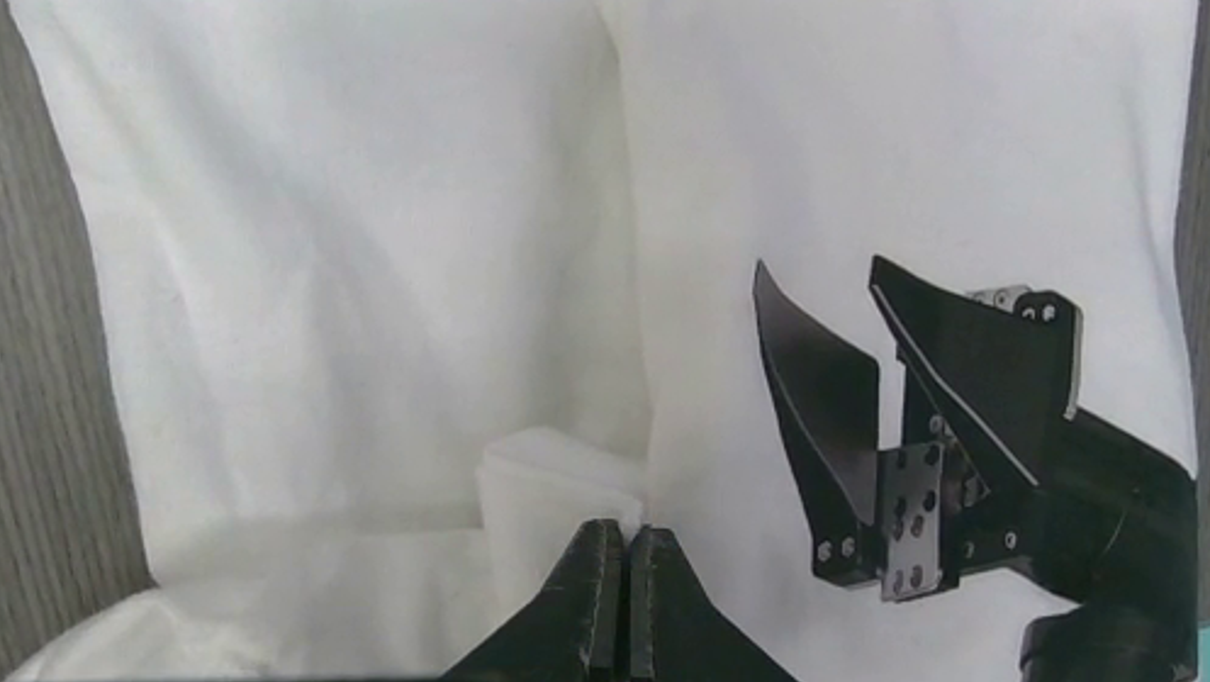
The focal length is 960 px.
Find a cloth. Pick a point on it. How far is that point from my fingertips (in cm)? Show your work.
Where the fingertips would meet: pixel (628, 545), depth: about 14.9 cm
Cloth: pixel (444, 137), depth: about 16.8 cm
Forward = object depth - fingertip depth = 16.8 - 14.9 = 1.9 cm
Right of the fingertips: about -3.3 cm
Down from the fingertips: about -7.0 cm
Distance = sqrt(forward^2 + right^2 + down^2) = sqrt(1.9^2 + (-3.3)^2 + (-7.0)^2) = 8.0 cm
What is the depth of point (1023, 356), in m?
0.195
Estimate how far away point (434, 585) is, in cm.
17.2
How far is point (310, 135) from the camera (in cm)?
16.1
